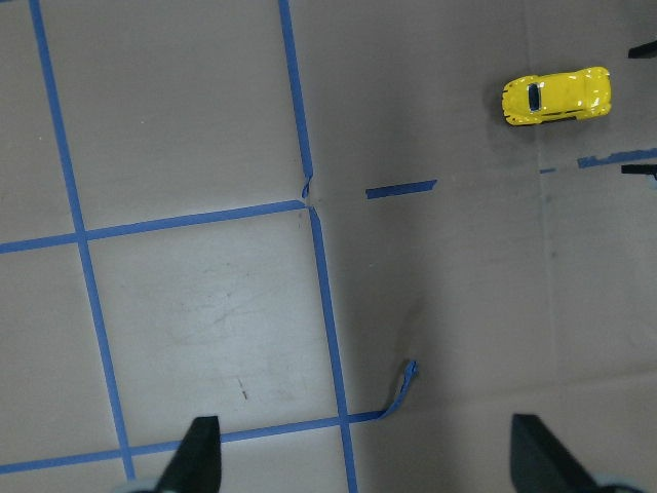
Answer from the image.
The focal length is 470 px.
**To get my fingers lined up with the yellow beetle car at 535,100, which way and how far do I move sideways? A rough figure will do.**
right by 0.18m

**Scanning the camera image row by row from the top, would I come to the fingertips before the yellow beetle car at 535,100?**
no

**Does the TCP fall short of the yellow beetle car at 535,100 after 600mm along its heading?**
no

